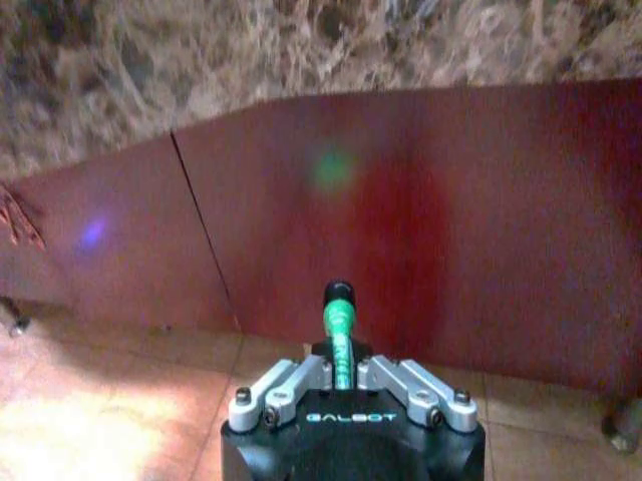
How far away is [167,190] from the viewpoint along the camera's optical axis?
0.50 meters

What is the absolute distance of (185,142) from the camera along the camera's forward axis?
1.469ft

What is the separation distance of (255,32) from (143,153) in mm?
274

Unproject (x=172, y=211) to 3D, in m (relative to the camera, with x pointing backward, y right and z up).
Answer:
(-0.523, -0.244, 0.042)

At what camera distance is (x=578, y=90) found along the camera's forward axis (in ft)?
1.00

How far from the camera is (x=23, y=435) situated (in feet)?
2.67

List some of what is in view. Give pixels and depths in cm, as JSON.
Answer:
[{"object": "dark red cabinet panel", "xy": [421, 219], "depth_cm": 41.9}]

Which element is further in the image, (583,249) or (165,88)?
(583,249)

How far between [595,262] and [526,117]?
0.18 meters

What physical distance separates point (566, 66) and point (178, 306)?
25.84 inches

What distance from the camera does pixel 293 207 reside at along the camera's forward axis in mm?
460

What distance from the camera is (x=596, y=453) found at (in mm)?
624

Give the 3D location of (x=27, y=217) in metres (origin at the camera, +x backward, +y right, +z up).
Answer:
(-0.622, -0.569, 0.041)

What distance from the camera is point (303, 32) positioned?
11.63 inches

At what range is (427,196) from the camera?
0.40 meters

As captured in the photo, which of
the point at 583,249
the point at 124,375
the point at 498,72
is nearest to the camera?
the point at 498,72

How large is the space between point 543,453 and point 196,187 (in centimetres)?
74.0

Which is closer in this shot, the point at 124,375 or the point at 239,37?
the point at 239,37
